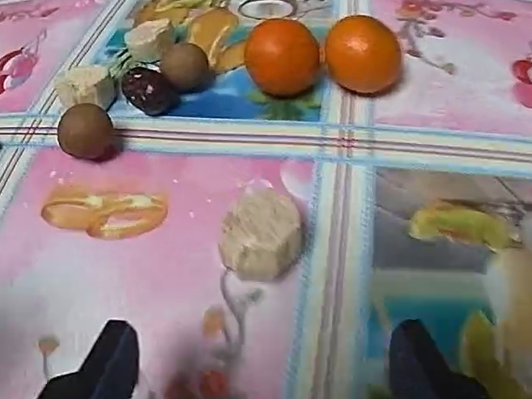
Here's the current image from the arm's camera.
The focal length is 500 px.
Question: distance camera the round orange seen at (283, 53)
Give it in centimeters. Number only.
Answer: 18.8

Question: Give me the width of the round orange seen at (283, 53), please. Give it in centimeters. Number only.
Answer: 3.0

